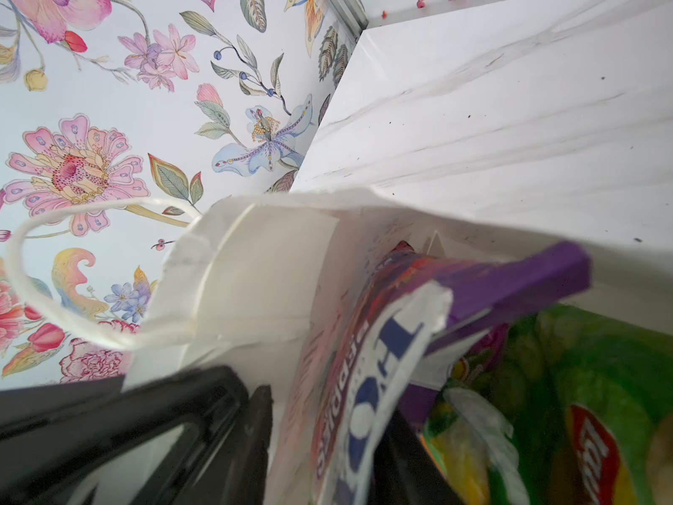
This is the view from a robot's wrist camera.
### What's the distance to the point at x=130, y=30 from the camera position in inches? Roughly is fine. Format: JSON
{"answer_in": 14}

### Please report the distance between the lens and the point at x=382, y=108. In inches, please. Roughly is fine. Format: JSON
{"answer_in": 17}

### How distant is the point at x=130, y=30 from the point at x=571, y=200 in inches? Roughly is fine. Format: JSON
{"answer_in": 22}

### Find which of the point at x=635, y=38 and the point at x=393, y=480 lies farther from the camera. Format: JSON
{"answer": "point at x=635, y=38"}

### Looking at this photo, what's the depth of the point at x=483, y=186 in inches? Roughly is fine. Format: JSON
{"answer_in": 13}

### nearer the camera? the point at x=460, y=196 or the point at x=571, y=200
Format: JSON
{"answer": "point at x=571, y=200"}

